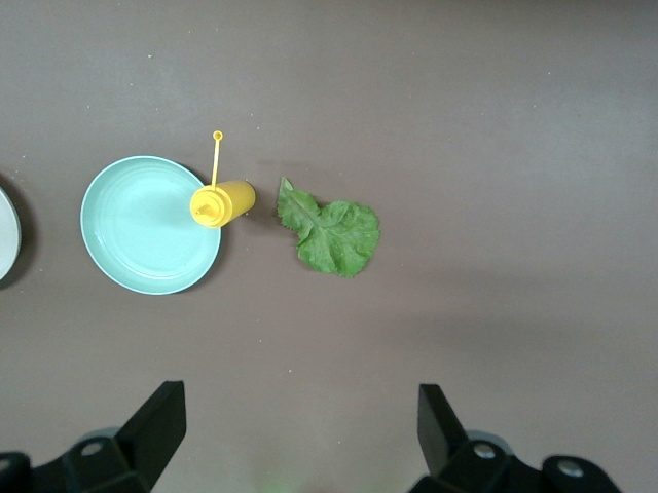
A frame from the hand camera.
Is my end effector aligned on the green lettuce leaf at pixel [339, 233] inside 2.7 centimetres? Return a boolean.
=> False
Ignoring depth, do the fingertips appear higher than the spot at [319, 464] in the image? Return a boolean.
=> True.
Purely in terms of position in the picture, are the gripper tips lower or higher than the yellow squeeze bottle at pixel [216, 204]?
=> In the picture, the gripper tips appear lower than the yellow squeeze bottle at pixel [216, 204].
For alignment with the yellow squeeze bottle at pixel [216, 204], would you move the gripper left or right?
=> Left.
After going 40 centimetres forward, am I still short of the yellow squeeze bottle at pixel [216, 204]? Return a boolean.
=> False
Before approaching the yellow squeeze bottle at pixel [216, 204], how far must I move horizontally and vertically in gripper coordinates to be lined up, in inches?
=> You'd move 4.3 inches left and 3.0 inches up.
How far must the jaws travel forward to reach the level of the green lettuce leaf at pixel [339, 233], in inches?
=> Something like 16.5 inches.
